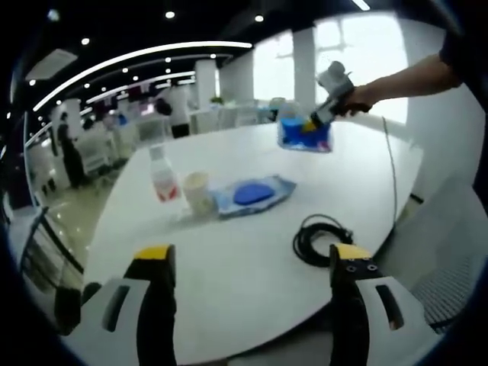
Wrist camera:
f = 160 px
estimated depth of the white cup ... 0.335 m.
approx. length of the white cup ... 0.099 m.
the blue tissue pack at pixel column 252, row 196 depth ... 0.403 m.
